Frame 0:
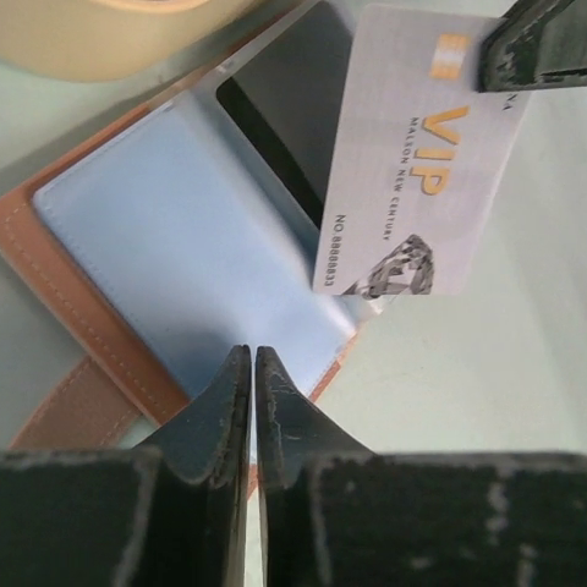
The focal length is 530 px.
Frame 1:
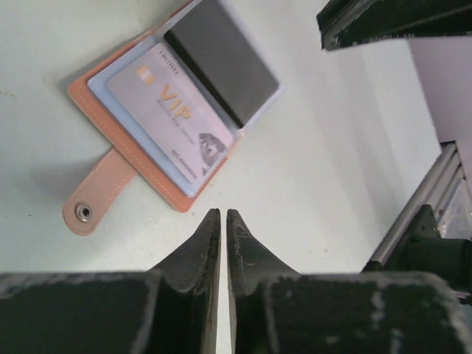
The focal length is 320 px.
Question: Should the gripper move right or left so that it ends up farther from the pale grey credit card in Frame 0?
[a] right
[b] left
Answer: b

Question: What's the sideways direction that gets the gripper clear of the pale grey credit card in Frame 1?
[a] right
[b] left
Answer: a

